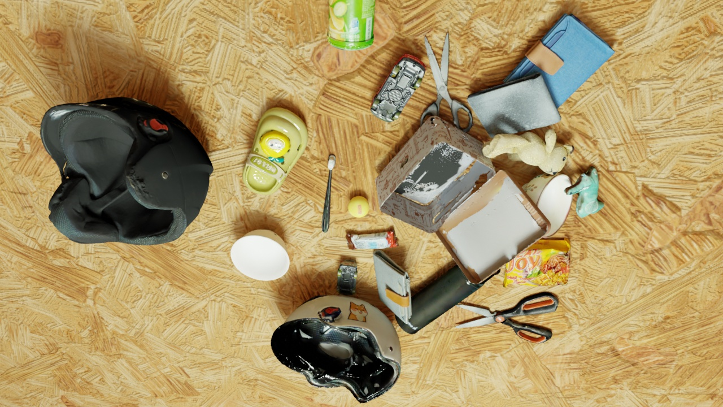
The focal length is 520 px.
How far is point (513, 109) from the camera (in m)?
0.808
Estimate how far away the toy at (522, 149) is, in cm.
84.5
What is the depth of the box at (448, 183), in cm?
88.7
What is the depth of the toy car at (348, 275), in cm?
109.2
